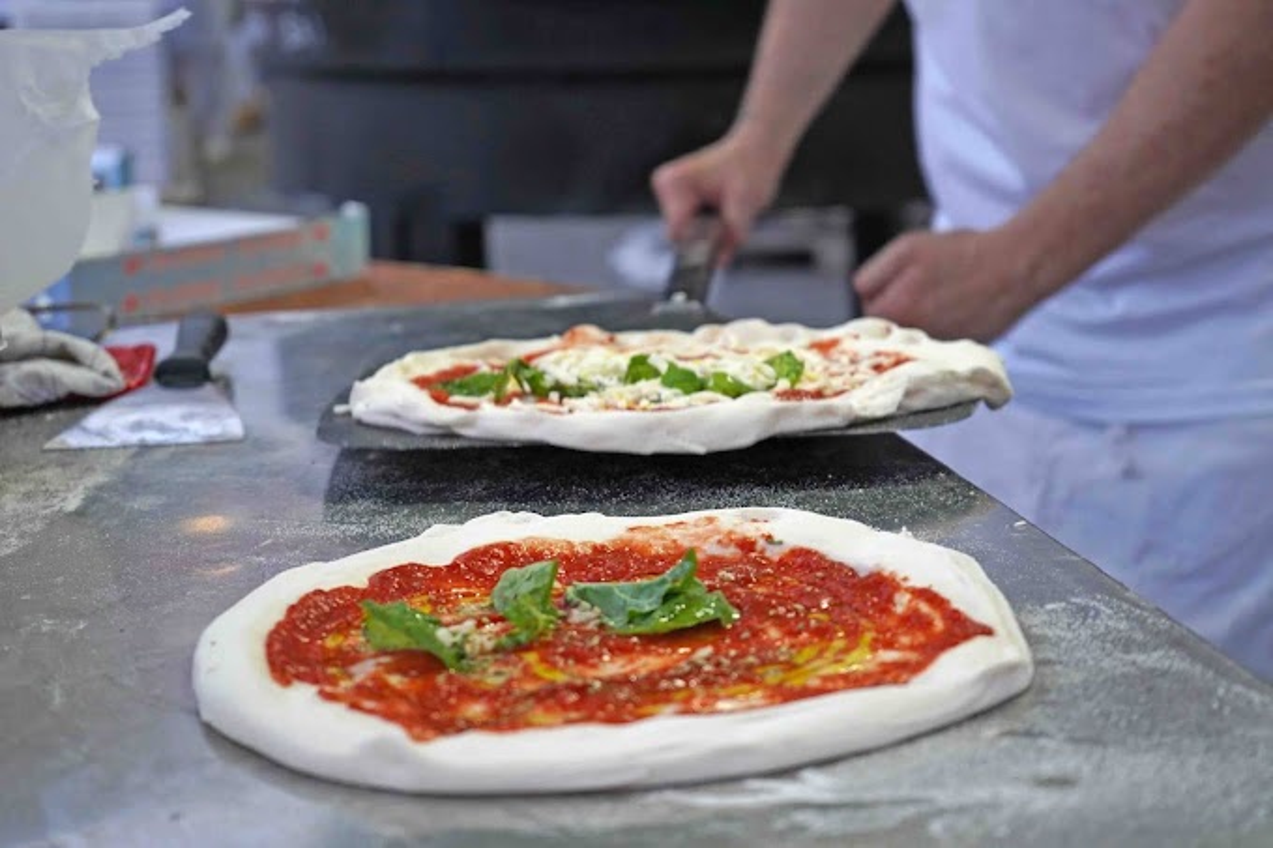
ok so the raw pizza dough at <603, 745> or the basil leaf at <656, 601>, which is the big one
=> raw pizza dough
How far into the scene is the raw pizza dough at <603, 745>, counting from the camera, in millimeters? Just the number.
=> 837
